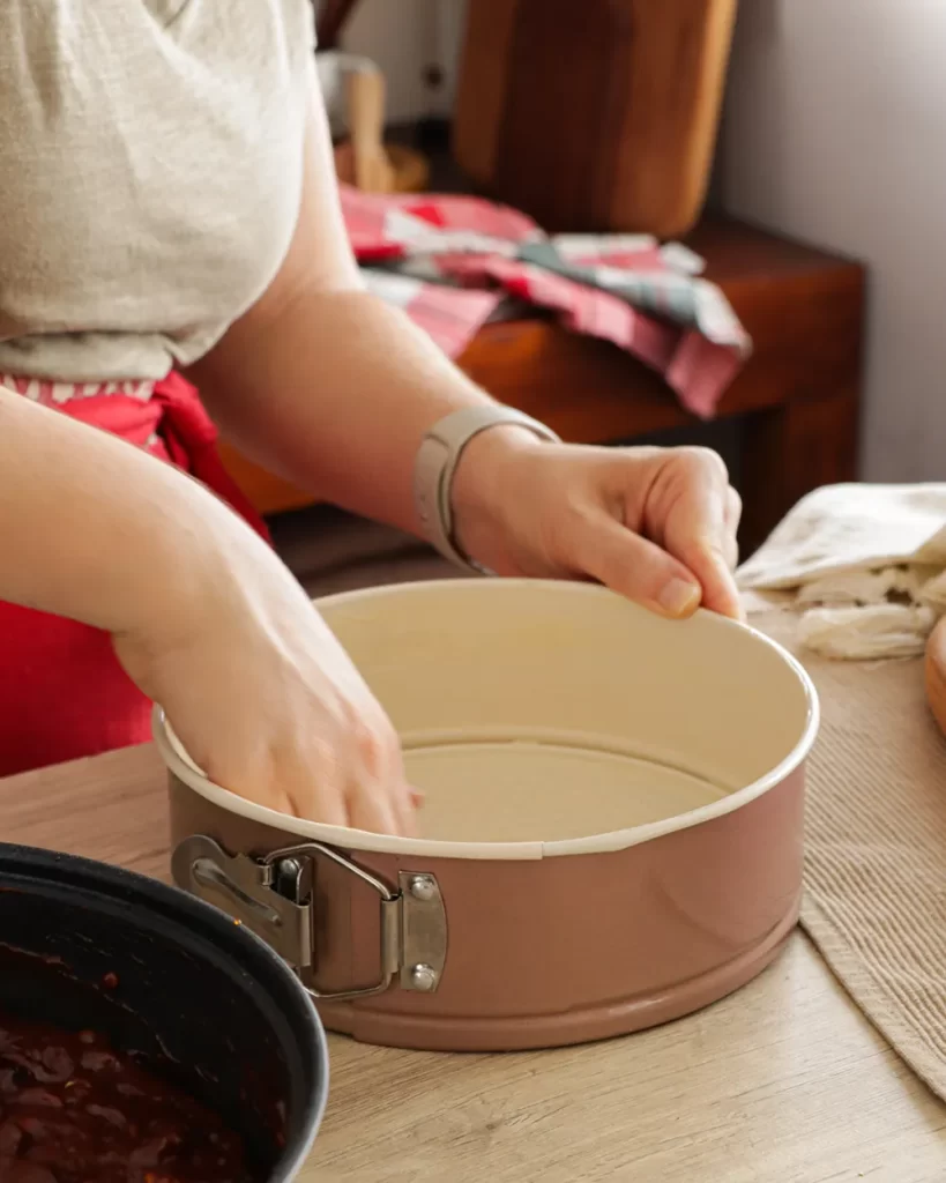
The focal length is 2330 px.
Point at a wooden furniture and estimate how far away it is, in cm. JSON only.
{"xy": [640, 402], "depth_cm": 179.4}
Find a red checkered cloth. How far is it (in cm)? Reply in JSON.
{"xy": [551, 275], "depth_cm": 175.4}
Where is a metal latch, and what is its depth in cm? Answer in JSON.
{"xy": [295, 909], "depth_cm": 69.9}
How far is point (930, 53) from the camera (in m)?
1.720
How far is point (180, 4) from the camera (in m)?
0.908
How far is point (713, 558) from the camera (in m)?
0.855
